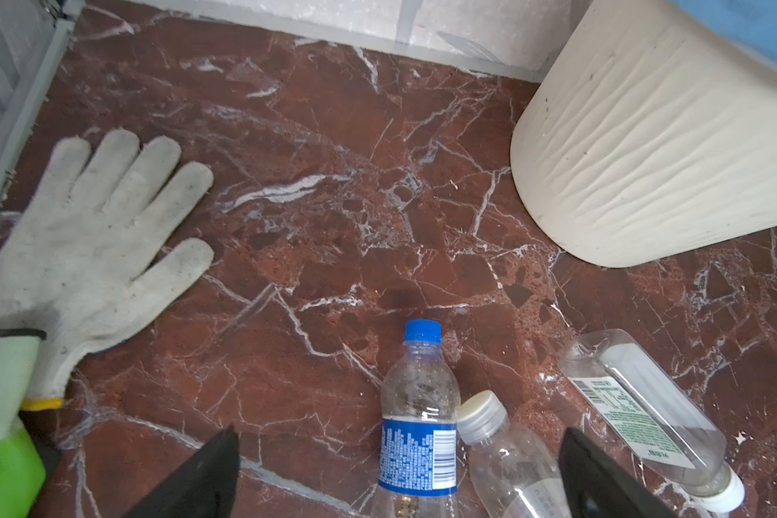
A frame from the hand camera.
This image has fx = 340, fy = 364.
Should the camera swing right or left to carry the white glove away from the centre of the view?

right

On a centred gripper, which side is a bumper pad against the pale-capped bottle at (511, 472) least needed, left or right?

left

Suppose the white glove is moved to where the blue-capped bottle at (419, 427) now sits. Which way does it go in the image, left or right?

right

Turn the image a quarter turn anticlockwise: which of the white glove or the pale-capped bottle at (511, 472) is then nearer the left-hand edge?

the white glove

